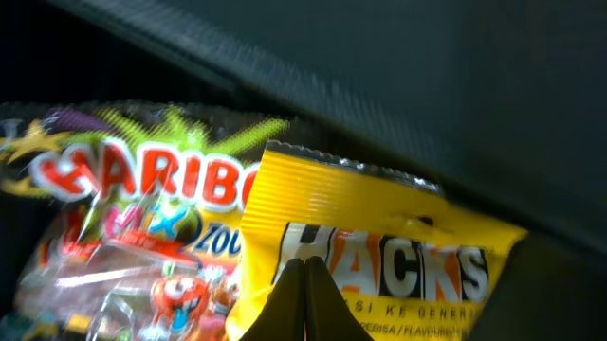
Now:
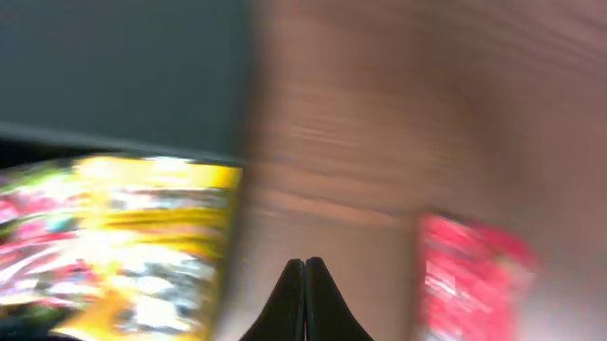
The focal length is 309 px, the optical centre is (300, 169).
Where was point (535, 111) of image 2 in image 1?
out of view
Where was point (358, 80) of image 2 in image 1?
out of view
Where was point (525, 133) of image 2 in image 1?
out of view
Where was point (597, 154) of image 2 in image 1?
out of view
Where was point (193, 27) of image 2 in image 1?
out of view
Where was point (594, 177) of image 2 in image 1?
out of view
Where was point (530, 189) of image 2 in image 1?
out of view
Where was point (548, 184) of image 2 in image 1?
out of view
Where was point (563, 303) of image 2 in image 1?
out of view
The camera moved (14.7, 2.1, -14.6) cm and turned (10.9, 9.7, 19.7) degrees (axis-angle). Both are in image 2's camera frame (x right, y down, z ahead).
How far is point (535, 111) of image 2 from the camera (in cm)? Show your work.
Match in image 1: out of view, so can't triangulate
Depth by eye: about 33.7 cm
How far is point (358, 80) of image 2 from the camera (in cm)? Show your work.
Match in image 1: out of view, so can't triangulate
Depth by eye: about 30.6 cm
